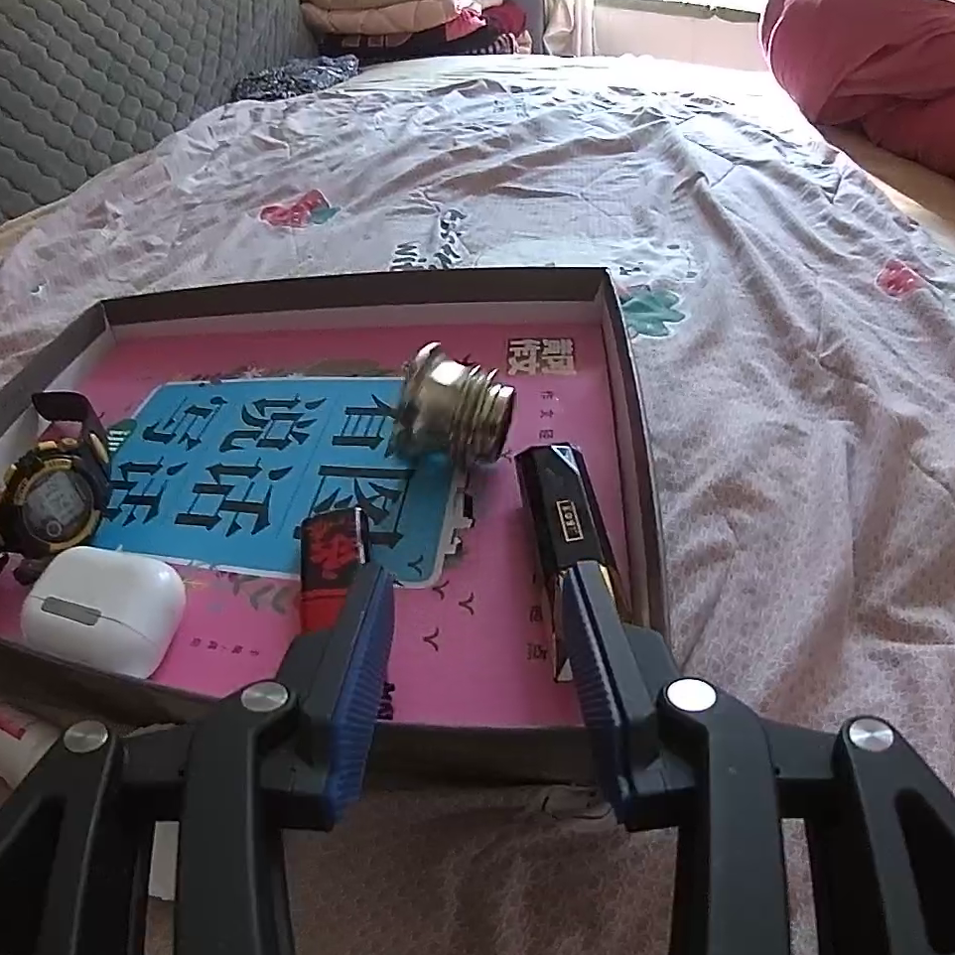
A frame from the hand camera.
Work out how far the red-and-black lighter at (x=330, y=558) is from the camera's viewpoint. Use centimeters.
17.9 centimeters

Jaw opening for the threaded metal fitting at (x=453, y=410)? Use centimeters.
3.9 centimeters

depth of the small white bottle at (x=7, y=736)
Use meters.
0.123 meters

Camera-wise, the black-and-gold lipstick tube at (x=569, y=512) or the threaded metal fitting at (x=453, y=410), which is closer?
The black-and-gold lipstick tube

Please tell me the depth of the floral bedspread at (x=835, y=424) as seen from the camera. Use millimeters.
236 millimeters

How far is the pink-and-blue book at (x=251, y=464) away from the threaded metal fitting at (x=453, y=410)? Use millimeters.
89 millimeters

